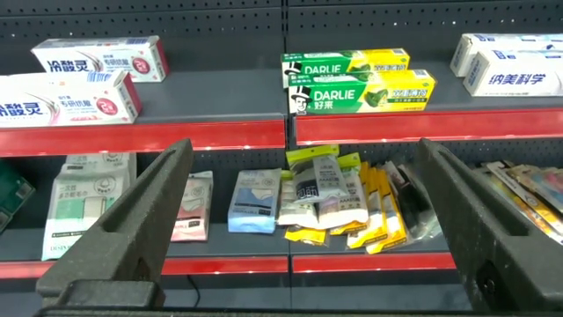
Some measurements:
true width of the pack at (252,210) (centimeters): 12.1
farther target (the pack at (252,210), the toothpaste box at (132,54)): pack
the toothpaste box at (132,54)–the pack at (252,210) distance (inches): 17.5
